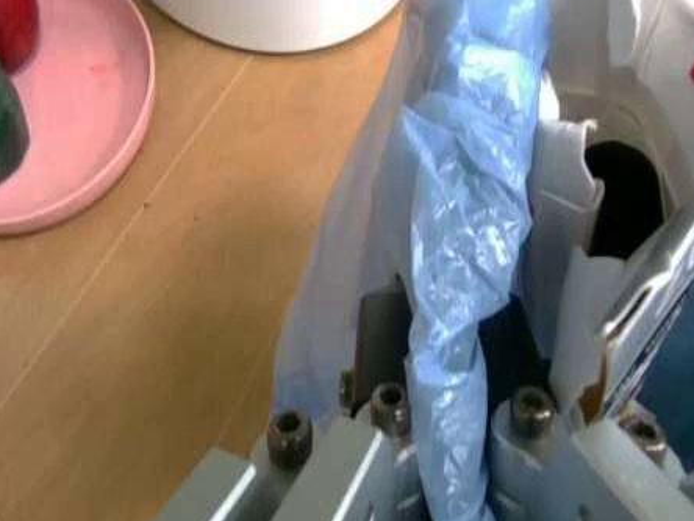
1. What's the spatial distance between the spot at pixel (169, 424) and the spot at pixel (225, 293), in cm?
around 8.7cm
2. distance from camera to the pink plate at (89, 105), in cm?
around 45.6cm
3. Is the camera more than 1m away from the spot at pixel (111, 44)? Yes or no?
no
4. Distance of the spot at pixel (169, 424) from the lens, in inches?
around 14.9in
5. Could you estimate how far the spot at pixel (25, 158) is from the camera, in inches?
around 17.1in
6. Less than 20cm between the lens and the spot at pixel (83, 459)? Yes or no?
no
